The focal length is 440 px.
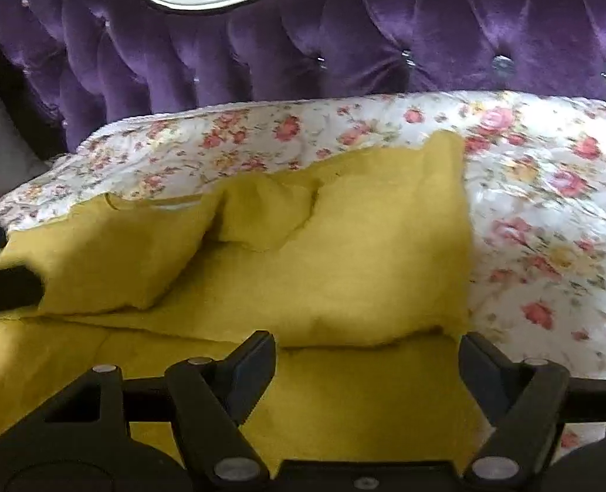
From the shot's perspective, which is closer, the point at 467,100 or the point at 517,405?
the point at 517,405

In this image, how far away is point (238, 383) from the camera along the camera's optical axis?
0.106 m

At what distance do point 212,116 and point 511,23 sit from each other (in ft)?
0.996

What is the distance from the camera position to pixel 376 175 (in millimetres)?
286

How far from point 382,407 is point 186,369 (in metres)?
0.093

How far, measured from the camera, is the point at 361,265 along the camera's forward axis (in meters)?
0.221

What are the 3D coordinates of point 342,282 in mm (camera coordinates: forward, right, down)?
(217, 19, 18)

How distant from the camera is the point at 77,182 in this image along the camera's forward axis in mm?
491

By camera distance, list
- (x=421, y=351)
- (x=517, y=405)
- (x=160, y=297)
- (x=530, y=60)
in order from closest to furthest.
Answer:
(x=517, y=405) → (x=421, y=351) → (x=160, y=297) → (x=530, y=60)

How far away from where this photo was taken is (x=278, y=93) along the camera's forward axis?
471 mm

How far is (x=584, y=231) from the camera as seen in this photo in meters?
0.205

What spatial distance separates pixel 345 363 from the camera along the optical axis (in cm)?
18.3

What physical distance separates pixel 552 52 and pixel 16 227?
1.878ft

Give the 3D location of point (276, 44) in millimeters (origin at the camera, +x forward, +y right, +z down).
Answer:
(442, -34, -218)

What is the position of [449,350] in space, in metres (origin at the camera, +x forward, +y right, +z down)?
(0.167, 0.058, 0.043)

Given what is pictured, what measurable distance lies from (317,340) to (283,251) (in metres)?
0.074

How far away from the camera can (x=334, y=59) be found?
16.14 inches

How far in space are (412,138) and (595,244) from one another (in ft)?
0.561

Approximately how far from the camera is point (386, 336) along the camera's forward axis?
180mm

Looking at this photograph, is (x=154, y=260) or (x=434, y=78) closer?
(x=154, y=260)

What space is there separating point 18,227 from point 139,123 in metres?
0.213

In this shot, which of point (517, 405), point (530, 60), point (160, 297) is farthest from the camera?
point (530, 60)

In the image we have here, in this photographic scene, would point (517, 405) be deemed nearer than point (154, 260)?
Yes
